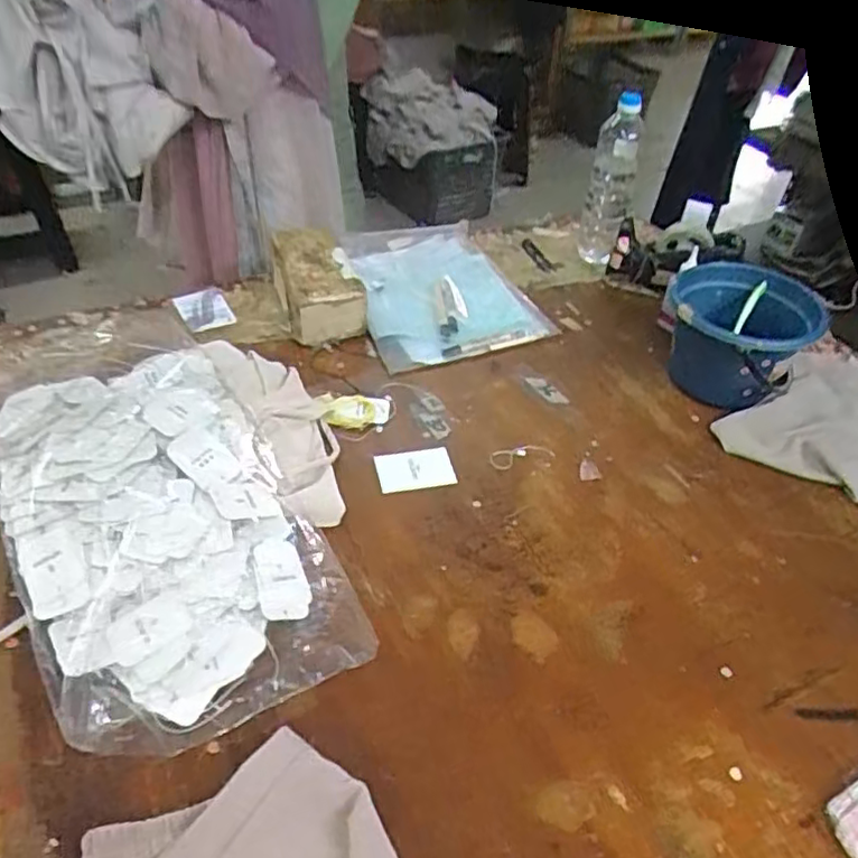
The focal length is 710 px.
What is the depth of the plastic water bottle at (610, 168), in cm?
113.5
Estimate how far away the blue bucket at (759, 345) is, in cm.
97.5
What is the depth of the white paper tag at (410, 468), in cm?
86.4
